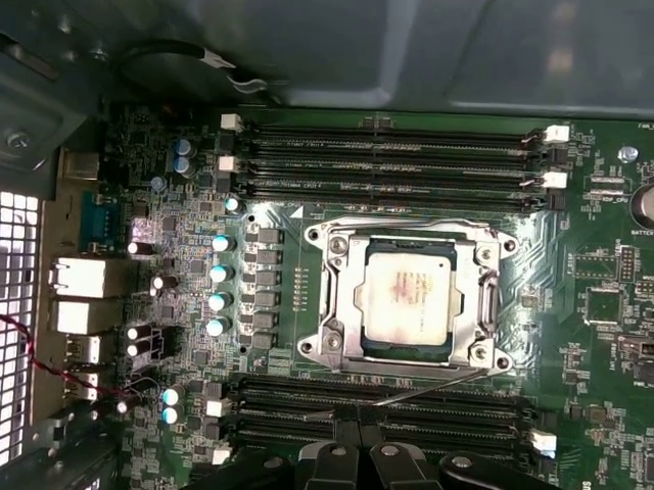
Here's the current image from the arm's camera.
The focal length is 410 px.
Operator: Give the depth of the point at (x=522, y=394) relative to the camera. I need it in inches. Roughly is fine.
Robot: 8 inches
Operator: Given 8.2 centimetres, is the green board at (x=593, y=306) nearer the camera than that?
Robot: No
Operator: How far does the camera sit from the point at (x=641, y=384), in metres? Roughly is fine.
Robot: 0.19 metres
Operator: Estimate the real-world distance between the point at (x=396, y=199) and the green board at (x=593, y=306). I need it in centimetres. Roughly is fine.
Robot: 11 centimetres
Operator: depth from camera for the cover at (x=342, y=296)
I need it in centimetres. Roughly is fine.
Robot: 19 centimetres
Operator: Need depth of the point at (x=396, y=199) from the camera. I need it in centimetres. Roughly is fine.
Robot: 19 centimetres
